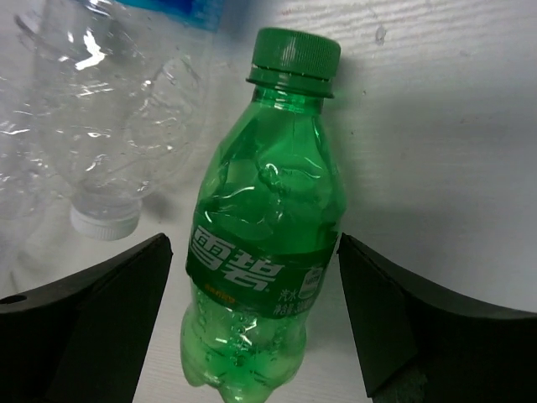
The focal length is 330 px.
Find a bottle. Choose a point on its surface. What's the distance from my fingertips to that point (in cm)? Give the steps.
Where the fingertips would meet: at (254, 243), depth: about 14.9 cm
Bottle: at (271, 205), depth: about 11.2 cm
Ahead = object depth - fingertip depth = 11.2 - 14.9 = -3.7 cm
Right of the fingertips: about 0.7 cm
Down from the fingertips: about -1.7 cm
Straight-line distance = sqrt(ahead^2 + right^2 + down^2) = sqrt((-3.7)^2 + 0.7^2 + (-1.7)^2) = 4.1 cm
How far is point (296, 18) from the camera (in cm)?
13.5
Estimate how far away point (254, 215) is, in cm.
11.2
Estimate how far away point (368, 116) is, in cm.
13.9
